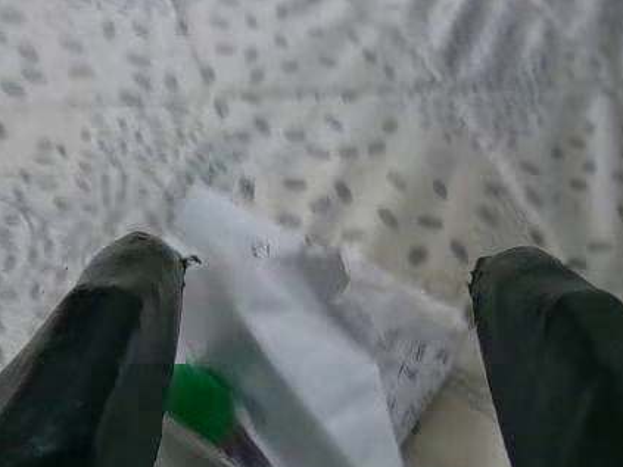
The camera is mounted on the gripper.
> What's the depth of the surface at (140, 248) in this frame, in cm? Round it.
Around 9 centimeters.
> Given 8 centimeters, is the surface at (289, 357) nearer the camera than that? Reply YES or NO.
NO.
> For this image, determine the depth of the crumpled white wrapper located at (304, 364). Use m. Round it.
Around 0.11 meters.
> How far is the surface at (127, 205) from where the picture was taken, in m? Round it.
Around 0.17 meters.
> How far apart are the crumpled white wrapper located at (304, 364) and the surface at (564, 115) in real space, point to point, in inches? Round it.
Around 8 inches.
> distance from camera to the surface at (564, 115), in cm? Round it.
Around 26 centimeters.
